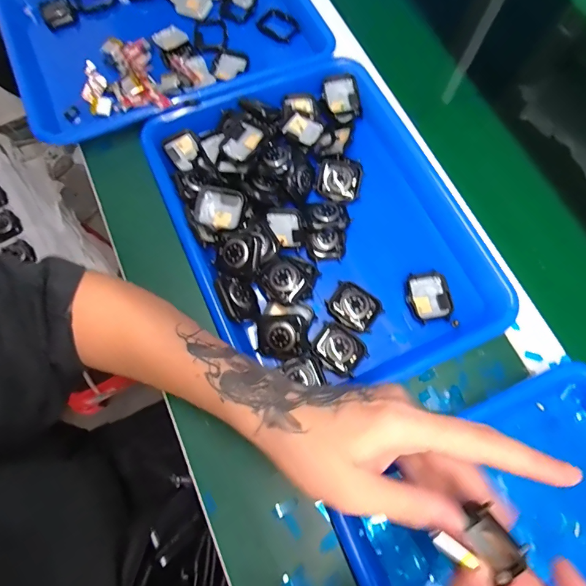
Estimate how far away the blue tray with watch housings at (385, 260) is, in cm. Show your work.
Endpoints: (274, 79), (407, 380)
Physical span ≈ 31.8 cm
Span in the image = √((407 − 274)² + (380 − 79)²) = 329 px
Focal length ≈ 390 px
Depth = focal length × physical span / span in the image = 390 × 31.8 / 329 = 37.7 cm
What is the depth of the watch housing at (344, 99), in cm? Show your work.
Endpoints: (342, 74), (342, 124)
Physical span ≈ 5.4 cm
Span in the image = 124 − 74 = 50 px
Depth = focal length × physical span / span in the image = 390 × 5.4 / 50 = 42.1 cm
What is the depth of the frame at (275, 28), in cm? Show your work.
Endpoints: (261, 16), (295, 35)
Physical span ≈ 4.7 cm
Span in the image = √((295 − 261)² + (35 − 16)²) = 39 px
Depth = focal length × physical span / span in the image = 390 × 4.7 / 39 = 47.0 cm
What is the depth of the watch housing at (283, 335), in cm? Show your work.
Endpoints: (257, 337), (307, 338)
Physical span ≈ 4.3 cm
Span in the image = √((307 − 257)² + (338 − 337)²) = 50 px
Depth = focal length × physical span / span in the image = 390 × 4.3 / 50 = 33.5 cm
